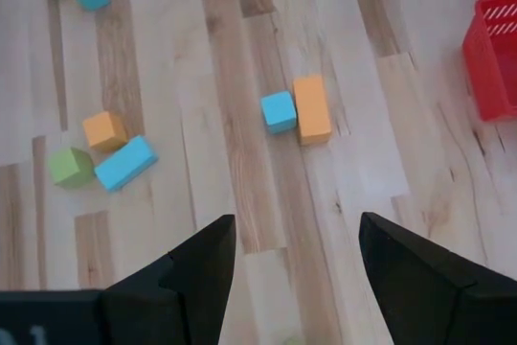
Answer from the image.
The light blue block located at column 132, row 159 measures 0.03 m across.
The estimated length of the light blue block located at column 132, row 159 is 0.06 m.
Along the camera's viewing axis, the green block located at column 70, row 163 is 0.31 m out.
The direct distance between the orange block located at column 308, row 86 and the green block located at column 70, row 163 works out to 0.25 m.
